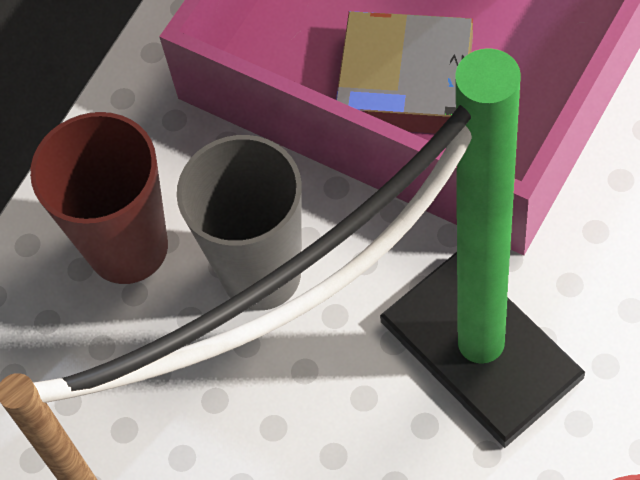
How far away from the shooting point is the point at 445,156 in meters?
0.717

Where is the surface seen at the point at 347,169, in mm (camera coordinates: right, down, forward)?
(18, -46, 1018)

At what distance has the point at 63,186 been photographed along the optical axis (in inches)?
37.96

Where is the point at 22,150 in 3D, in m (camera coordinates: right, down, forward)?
(-0.249, -0.075, 1.312)

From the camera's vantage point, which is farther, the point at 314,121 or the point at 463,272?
the point at 314,121

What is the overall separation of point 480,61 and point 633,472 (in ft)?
1.104

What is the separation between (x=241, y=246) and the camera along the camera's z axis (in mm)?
883

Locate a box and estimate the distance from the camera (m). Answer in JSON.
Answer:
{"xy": [403, 67], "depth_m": 1.027}

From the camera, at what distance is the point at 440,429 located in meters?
0.942

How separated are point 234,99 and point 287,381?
19.0 cm

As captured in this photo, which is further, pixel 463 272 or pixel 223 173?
pixel 223 173

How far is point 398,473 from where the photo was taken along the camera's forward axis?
93.2cm

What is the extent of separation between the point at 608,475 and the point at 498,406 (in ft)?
0.248

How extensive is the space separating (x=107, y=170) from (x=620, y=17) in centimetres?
33.4

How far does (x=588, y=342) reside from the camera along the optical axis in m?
0.960

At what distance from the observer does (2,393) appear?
0.588 m

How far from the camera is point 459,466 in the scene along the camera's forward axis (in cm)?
93.1

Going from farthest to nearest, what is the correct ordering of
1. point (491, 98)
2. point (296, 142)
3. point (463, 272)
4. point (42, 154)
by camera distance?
point (296, 142)
point (42, 154)
point (463, 272)
point (491, 98)
